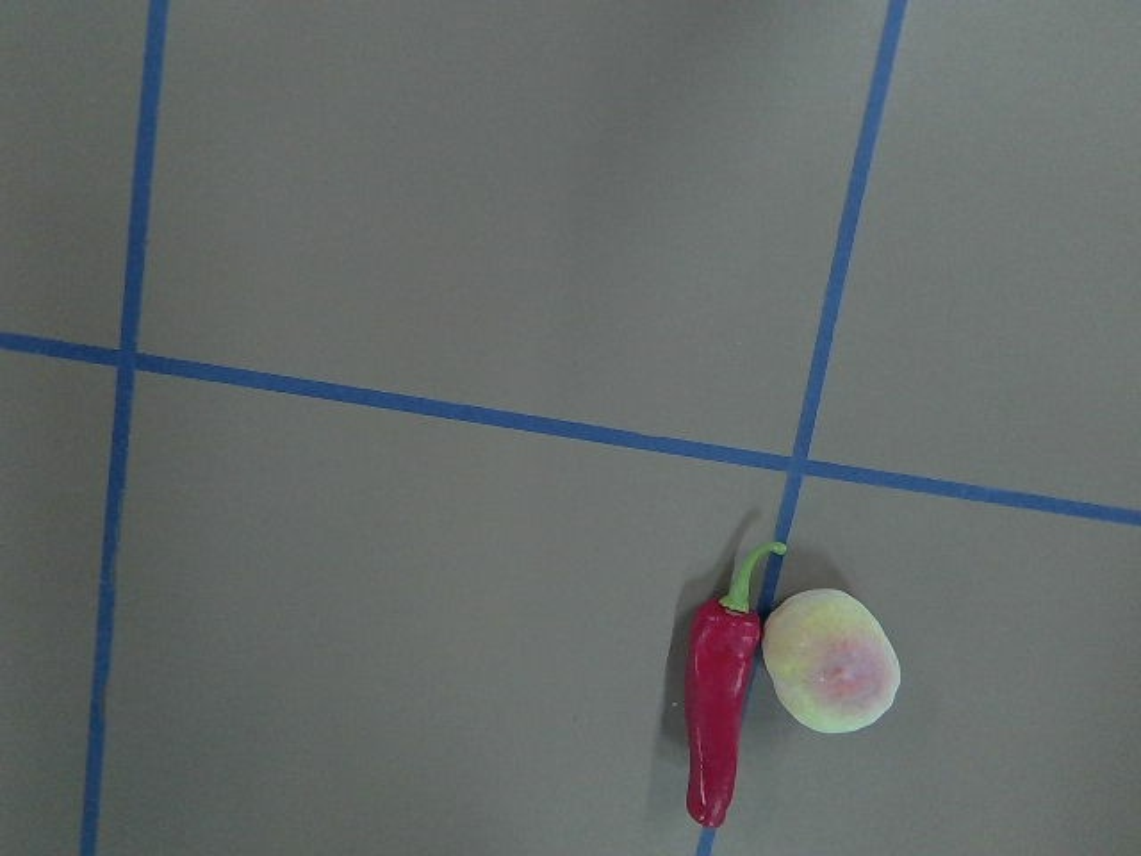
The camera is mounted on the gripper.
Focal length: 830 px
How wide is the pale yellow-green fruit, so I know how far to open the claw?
~69 millimeters

